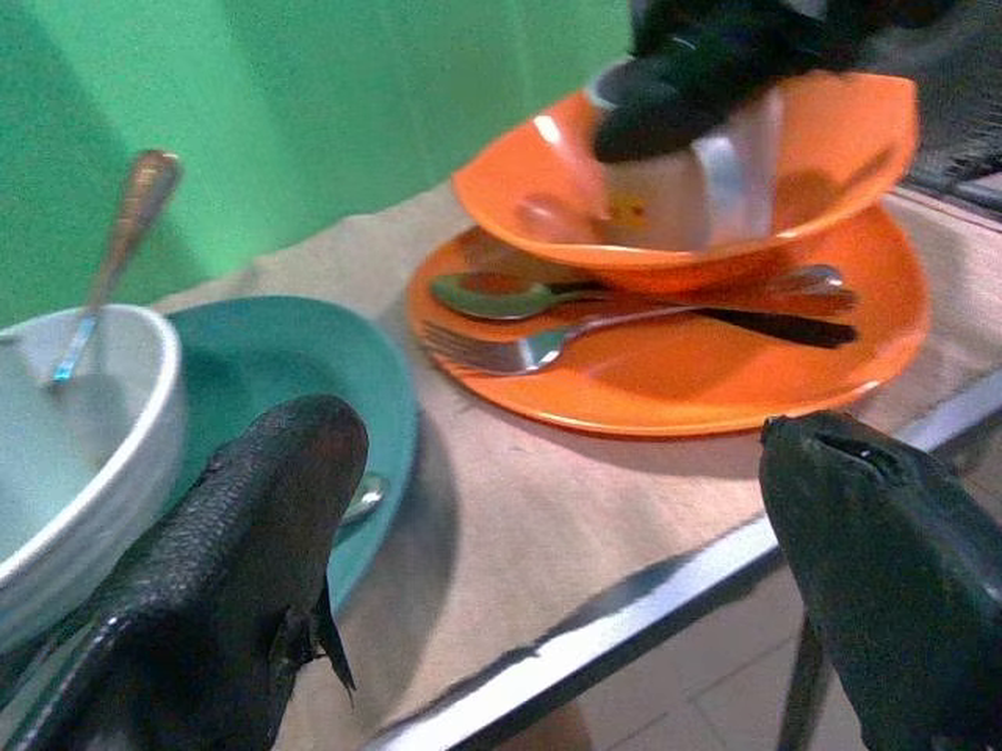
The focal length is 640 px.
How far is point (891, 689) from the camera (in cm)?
6.8
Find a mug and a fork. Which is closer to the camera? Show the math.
Mug: at (700, 196), depth ≈ 22.8 cm
Fork: at (523, 355), depth ≈ 26.1 cm
Comparison: 22.8 < 26.1
Closer to the camera: mug
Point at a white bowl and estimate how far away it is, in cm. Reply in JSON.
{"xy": [119, 406], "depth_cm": 24.7}
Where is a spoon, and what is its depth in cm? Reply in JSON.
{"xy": [154, 176], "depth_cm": 25.4}
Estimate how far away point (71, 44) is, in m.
0.306
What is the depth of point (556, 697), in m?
0.182
